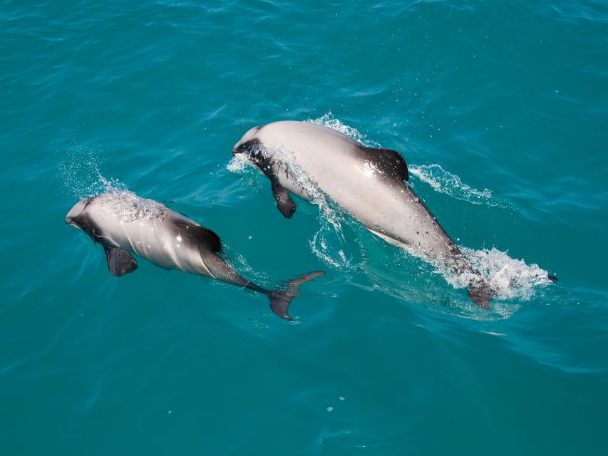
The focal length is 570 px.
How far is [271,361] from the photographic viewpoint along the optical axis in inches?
391

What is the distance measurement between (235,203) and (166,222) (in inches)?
89.6

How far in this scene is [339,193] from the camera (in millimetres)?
12525

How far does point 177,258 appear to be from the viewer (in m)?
11.4

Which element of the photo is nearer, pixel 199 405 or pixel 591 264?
pixel 199 405

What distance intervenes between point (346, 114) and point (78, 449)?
425 inches

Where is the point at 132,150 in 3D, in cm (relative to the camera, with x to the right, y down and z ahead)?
(-455, -206, 1527)

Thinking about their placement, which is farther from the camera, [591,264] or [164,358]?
[591,264]

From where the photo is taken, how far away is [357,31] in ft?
60.3

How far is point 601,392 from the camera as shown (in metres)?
9.27

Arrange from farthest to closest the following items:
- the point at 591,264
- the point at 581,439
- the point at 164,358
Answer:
the point at 591,264 → the point at 164,358 → the point at 581,439

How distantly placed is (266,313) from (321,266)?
1.55 meters

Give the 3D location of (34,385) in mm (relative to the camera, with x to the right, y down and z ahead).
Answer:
(-4758, 2775, 10124)

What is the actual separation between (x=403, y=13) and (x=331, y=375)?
13558mm

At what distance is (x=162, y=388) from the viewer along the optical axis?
383 inches

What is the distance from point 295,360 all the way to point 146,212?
4548 millimetres

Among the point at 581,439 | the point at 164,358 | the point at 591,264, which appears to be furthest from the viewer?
the point at 591,264

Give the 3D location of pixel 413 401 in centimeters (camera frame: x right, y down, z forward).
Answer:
(175, 276, 914)

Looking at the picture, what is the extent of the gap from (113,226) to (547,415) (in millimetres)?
8886

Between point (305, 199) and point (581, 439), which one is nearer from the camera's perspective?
point (581, 439)

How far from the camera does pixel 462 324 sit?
1065cm

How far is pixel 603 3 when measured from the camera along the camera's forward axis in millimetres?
19816

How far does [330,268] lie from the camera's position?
11634 mm
